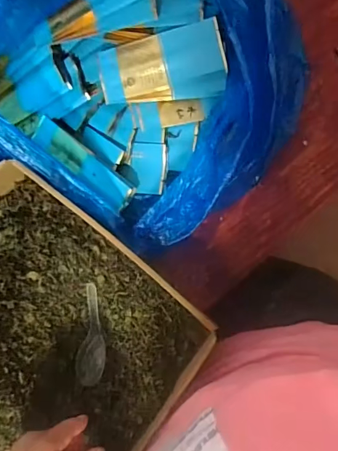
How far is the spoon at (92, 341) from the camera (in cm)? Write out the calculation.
Edge pixels: (95, 284), (82, 387)
Real size across the line of sight ≈ 10.9 cm
Size in the image = √((95 − 82)² + (387 − 284)²) = 104 px
Focal length ≈ 420 px
Distance from the camera = focal length × real size ÷ size in the image = 420 × 10.9 ÷ 104 = 44.0 cm
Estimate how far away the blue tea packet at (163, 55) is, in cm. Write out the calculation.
Edge pixels: (100, 84), (224, 52)
Real size across the line of sight ≈ 13.2 cm
Size in the image = √((224 − 100)² + (84 − 52)²) = 128 px
Distance from the camera = focal length × real size ÷ size in the image = 420 × 13.2 ÷ 128 = 43.3 cm
